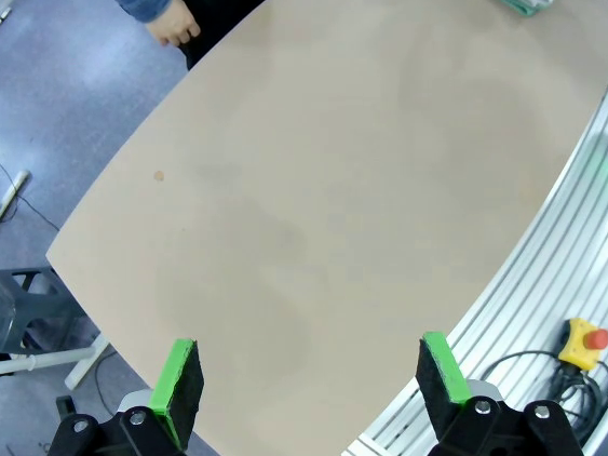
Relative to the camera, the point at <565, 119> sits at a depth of 54.4cm.
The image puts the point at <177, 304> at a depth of 56.8cm.
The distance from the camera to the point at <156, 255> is 58.7cm.
